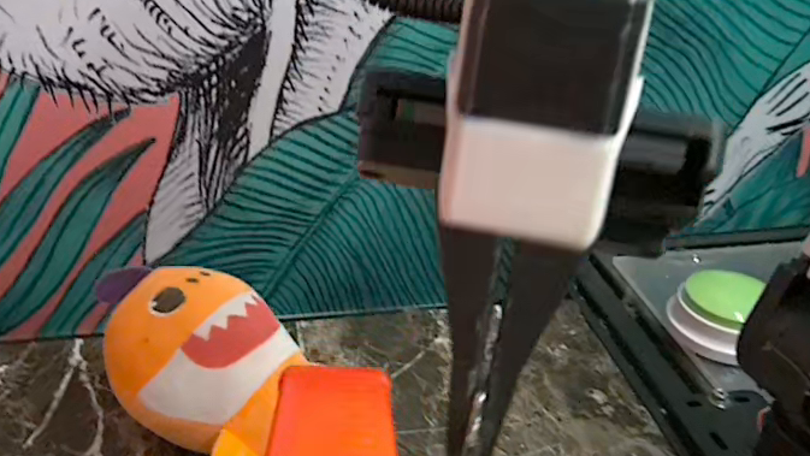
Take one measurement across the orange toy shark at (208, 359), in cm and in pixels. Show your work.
Physical span ~ 10.2 cm
Opposite edges: (144, 424), (265, 303)
Span in the image = sqrt((265 - 144)**2 + (424 - 303)**2) = 171 px
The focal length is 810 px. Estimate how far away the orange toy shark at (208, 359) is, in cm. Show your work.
Distance from the camera = focal length * physical span / span in the image = 810 * 10.2 / 171 = 48.3 cm
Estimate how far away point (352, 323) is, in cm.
66.2
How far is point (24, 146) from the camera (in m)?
0.638
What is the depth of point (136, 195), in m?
0.670
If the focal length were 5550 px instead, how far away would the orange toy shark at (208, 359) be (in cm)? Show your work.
Distance from the camera = focal length * physical span / span in the image = 5550 * 10.2 / 171 = 331.1 cm
